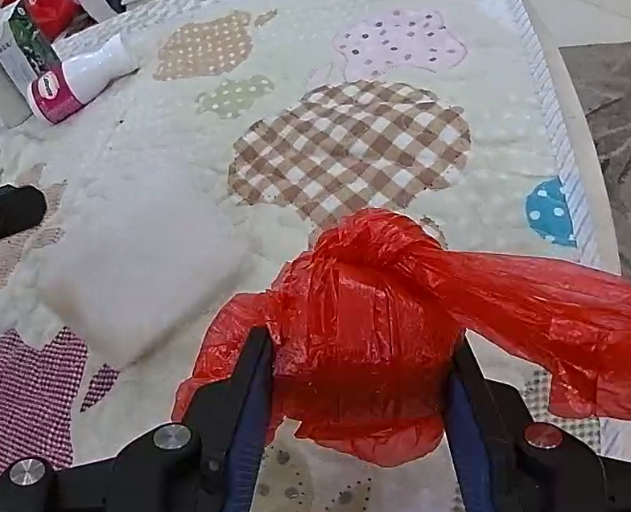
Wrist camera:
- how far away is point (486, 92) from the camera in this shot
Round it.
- roughly 25 centimeters
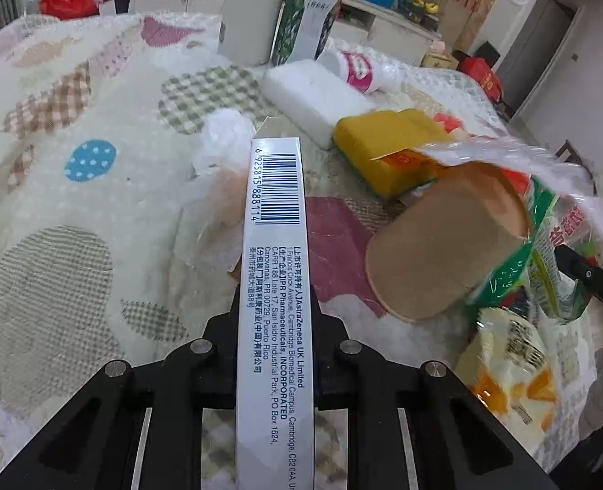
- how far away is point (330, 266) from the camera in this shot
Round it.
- roughly 16 centimeters
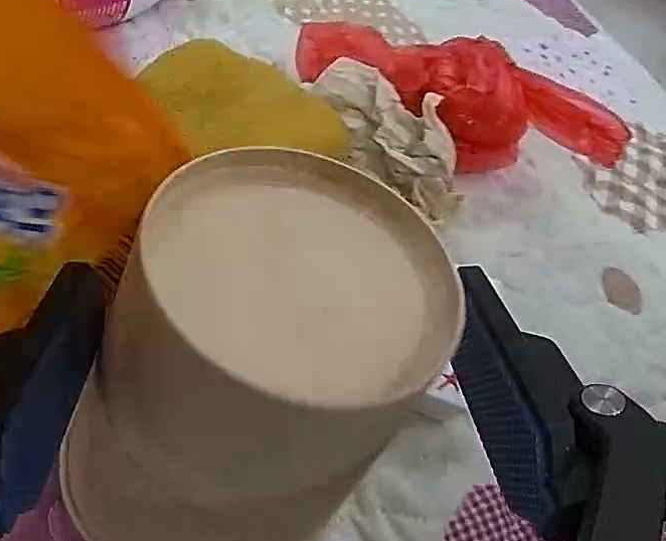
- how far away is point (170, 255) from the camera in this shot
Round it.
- roughly 9 centimeters
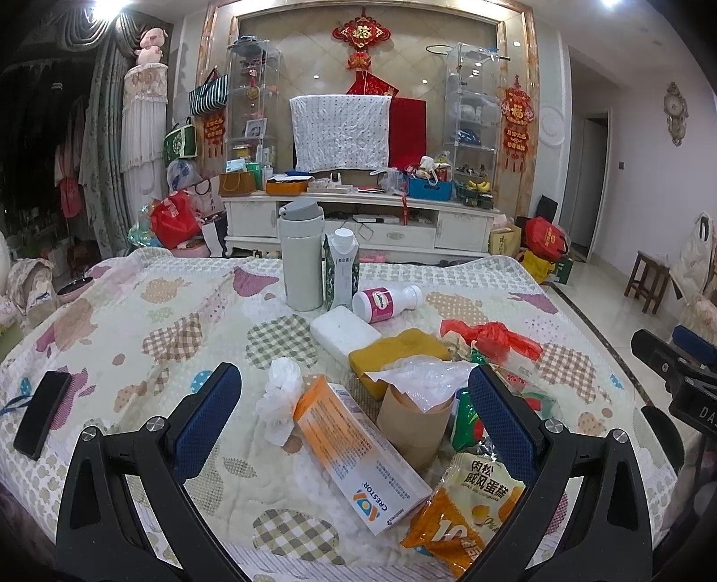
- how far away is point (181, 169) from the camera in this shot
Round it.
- roughly 175 centimeters
